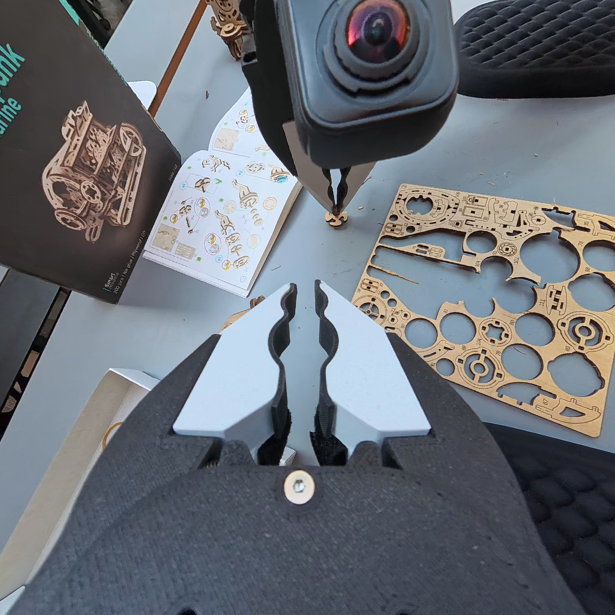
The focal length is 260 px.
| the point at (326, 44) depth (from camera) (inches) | 2.3 |
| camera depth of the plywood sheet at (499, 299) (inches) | 8.1 |
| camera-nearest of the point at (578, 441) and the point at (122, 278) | point at (578, 441) |
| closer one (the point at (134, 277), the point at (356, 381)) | point at (356, 381) |
